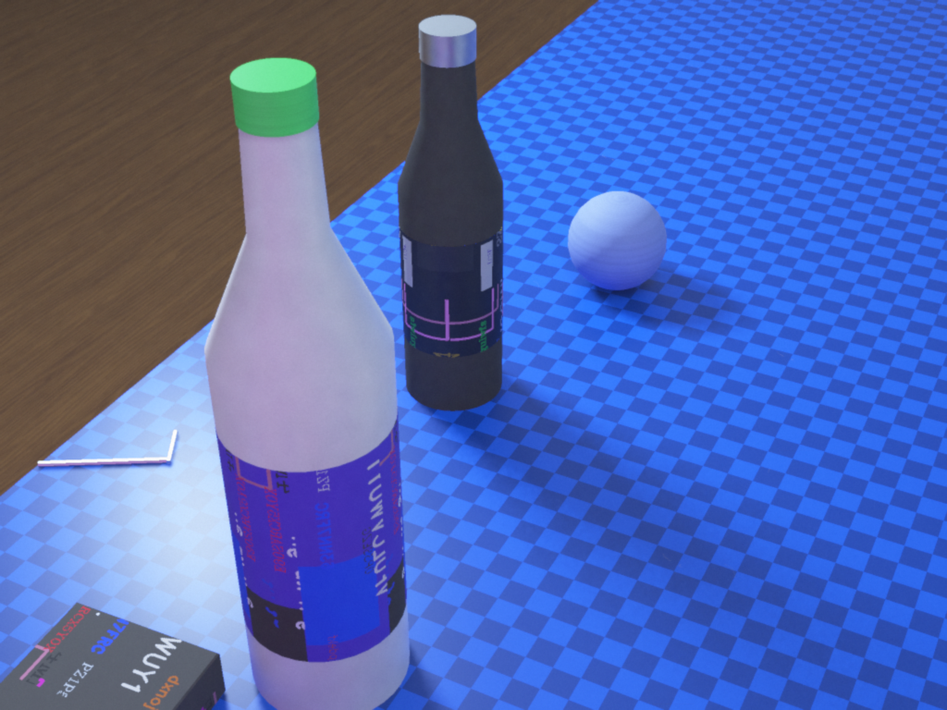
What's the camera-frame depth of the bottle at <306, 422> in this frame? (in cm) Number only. 51.1
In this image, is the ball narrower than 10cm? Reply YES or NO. YES.
